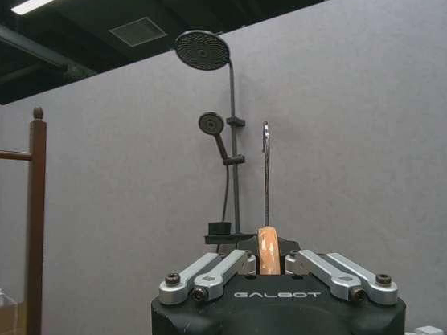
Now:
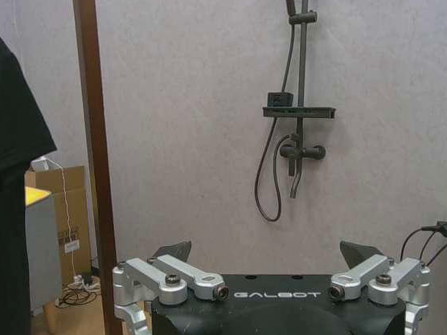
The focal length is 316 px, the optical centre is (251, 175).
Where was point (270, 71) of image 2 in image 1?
[212, 203]
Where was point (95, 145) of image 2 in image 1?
[27, 292]
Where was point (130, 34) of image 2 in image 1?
[95, 173]
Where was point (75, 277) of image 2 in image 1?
out of view
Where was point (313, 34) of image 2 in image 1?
[243, 171]
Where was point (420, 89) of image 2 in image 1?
[334, 213]
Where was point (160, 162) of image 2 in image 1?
[115, 290]
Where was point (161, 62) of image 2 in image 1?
[121, 196]
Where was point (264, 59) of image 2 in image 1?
[207, 193]
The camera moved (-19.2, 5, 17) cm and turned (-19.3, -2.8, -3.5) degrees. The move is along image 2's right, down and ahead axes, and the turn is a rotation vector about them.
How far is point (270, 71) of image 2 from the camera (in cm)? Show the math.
In image 1: (212, 203)
Lens distortion: small
Corrected for the turn = (212, 203) rotated by (19.3, 2.8, 3.5) degrees = (229, 93)
Parallax in x = 229 - 270 = -41 px
Pixels from centre = 229 - 251 = -22 px
Depth = (focal length * move right - pixels from centre * move ahead) / parallax = (316 * (-19.2) - (-22) * 17) / (-41) = (-6067.2 - (-374)) / (-41) = -5693.2 / (-41) = 138.9 cm
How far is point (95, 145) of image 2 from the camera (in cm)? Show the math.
In image 1: (27, 292)
Lens distortion: small
Corrected for the turn = (27, 292) rotated by (19.3, 2.8, 3.5) degrees = (58, 167)
Parallax in x = 58 - 95 = -37 px
Pixels from centre = 58 - 251 = -193 px
Depth = (focal length * move right - pixels from centre * move ahead) / parallax = (316 * (-19.2) - (-193) * 17) / (-37) = (-6067.2 - (-3281)) / (-37) = -2786.2 / (-37) = 75.3 cm
